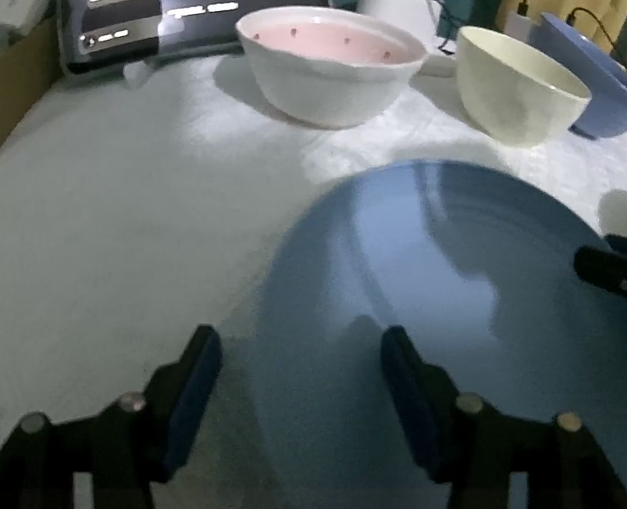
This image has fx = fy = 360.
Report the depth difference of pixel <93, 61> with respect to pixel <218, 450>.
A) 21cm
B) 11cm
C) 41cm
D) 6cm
B

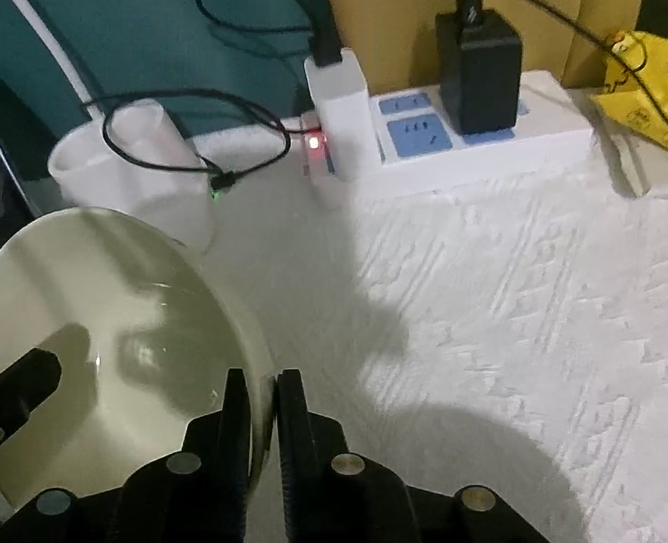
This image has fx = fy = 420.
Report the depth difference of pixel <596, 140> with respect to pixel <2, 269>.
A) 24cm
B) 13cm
B

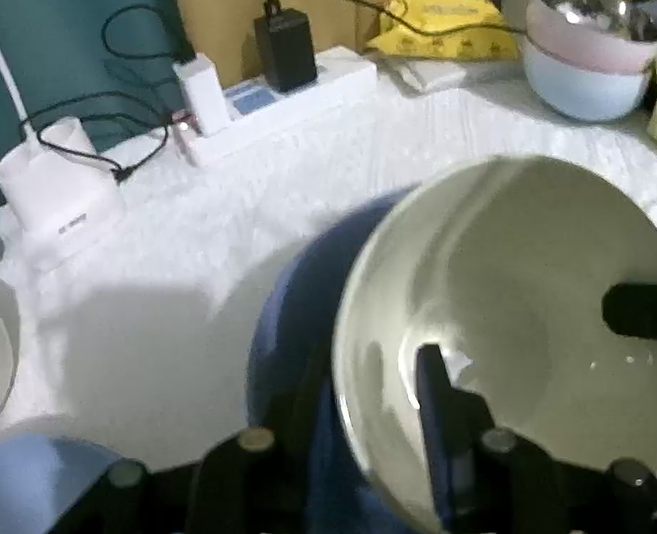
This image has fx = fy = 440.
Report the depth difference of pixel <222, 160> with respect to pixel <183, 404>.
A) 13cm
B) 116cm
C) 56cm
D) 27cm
A

